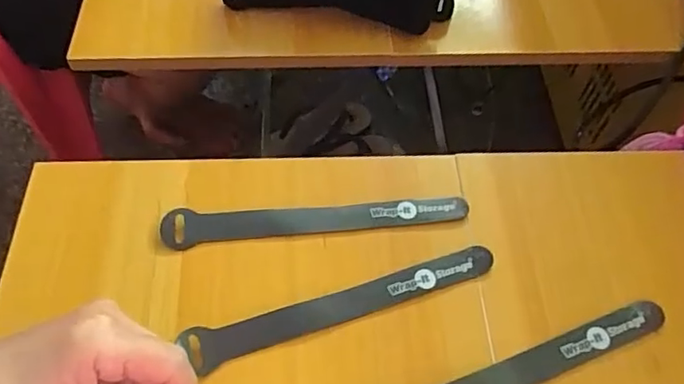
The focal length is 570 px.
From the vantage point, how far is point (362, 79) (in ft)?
3.945

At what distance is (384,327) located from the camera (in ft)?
1.096

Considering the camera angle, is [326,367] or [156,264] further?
[156,264]

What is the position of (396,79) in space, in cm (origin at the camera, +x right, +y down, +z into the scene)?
(11.2, -23.2, 121.1)

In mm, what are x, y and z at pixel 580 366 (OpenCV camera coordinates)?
(135, 99, 327)

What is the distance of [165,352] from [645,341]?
0.886 feet

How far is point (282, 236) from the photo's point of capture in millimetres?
367

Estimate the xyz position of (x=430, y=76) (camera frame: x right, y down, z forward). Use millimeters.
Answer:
(174, -229, 1167)

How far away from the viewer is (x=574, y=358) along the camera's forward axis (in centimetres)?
32.9

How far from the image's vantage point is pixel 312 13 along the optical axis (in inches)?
21.92

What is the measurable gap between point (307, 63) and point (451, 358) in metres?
0.321

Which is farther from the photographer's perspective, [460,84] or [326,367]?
[460,84]

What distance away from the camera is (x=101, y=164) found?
398 mm

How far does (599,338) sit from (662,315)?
0.143ft

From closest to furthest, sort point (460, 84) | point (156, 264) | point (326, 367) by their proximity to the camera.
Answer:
point (326, 367) → point (156, 264) → point (460, 84)

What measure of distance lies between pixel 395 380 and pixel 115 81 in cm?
82.9

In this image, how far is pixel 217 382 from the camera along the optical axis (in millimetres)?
313

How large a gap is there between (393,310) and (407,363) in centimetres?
3.4

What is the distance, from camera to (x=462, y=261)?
0.361 meters

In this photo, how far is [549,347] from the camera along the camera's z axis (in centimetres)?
33.3

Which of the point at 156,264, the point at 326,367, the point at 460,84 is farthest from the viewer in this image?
the point at 460,84

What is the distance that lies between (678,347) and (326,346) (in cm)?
20.2
